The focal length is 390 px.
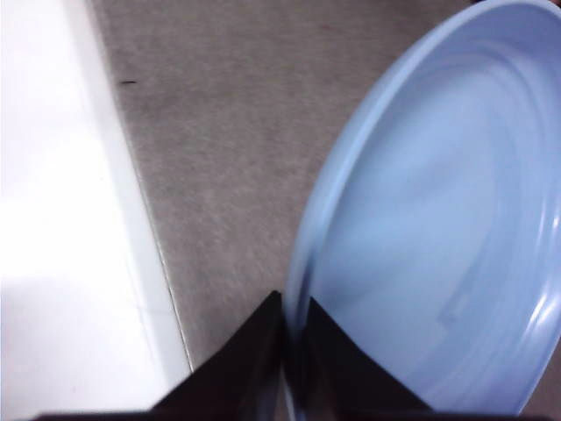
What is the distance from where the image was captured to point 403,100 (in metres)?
0.134

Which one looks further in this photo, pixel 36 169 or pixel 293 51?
pixel 293 51

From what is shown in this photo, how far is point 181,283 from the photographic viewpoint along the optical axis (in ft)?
0.713

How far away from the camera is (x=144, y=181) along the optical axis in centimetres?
22.1

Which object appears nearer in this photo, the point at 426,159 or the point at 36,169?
the point at 426,159

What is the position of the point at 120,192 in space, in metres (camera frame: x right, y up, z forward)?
(-0.091, 0.009, 0.216)

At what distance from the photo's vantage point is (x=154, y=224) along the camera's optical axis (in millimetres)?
218

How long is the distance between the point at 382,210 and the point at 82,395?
0.169m

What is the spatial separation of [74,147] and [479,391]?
24.5 cm

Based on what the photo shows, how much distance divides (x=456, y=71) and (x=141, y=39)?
180 mm

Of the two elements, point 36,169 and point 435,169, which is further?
point 36,169

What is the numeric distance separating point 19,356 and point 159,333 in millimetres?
64

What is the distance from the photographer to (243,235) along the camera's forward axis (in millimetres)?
233

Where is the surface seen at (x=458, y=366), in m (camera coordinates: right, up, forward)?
(0.085, -0.078, 0.196)

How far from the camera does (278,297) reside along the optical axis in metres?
0.114

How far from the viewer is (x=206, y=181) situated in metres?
0.231

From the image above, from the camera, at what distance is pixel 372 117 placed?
0.336 ft

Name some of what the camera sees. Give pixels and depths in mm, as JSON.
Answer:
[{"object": "blue plate", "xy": [438, 228], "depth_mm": 173}]
